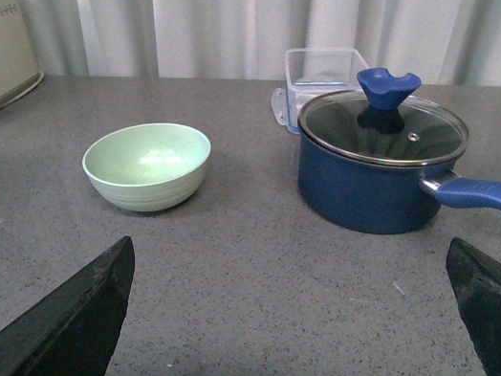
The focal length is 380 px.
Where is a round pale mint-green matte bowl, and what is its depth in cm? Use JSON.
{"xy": [146, 166], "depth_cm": 46.4}
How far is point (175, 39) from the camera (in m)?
0.748
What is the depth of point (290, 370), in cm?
26.0
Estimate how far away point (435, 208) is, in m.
0.371
